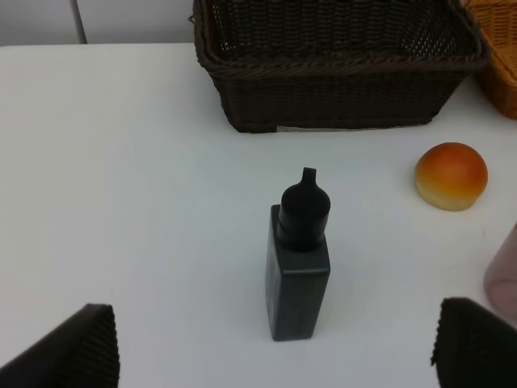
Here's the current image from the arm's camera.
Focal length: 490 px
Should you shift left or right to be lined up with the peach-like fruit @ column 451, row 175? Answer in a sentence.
To grasp the peach-like fruit @ column 451, row 175, the jaws have to slide right.
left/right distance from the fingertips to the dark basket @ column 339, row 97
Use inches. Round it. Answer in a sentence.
Measured sideways from the fingers, the position of the dark basket @ column 339, row 97 is 3 in to the right.
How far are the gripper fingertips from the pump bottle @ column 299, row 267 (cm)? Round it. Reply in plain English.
Straight-line range from the fingertips to the pump bottle @ column 299, row 267: 17 cm.
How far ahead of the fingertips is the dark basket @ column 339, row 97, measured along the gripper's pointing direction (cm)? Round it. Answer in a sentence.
The approach depth from the fingertips to the dark basket @ column 339, row 97 is about 39 cm.
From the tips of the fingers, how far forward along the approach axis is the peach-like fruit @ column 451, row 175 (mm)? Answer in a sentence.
Only counting the approach direction, the peach-like fruit @ column 451, row 175 is forward of the fingertip plane by 326 mm.
